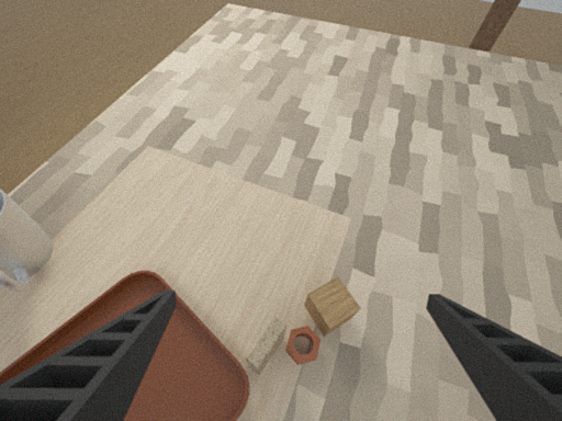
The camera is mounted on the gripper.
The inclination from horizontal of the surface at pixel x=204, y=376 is 0 deg.
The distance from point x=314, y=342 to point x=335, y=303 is 5 cm.
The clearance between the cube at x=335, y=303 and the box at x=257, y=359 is 4 cm.
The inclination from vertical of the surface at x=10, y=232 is 3 deg.
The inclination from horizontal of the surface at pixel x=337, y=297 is 0 deg.
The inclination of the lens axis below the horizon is 55 deg.
